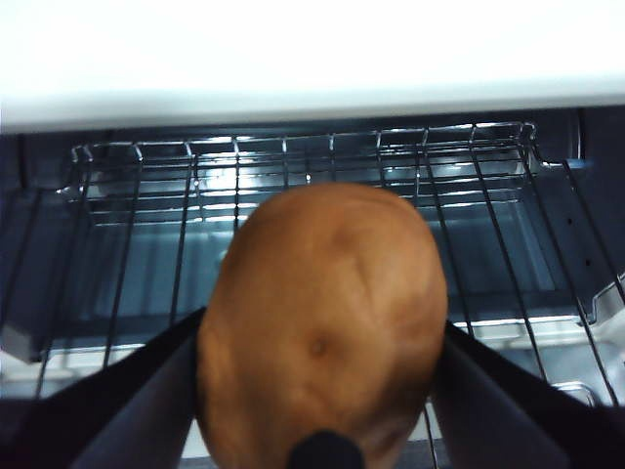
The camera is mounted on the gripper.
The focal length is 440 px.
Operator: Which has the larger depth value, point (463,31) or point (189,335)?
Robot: Point (189,335).
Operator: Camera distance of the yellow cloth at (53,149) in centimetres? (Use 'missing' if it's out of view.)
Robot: missing
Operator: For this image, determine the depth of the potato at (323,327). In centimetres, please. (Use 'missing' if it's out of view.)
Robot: 8.3 cm.
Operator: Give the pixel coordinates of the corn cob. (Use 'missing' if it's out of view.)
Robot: missing
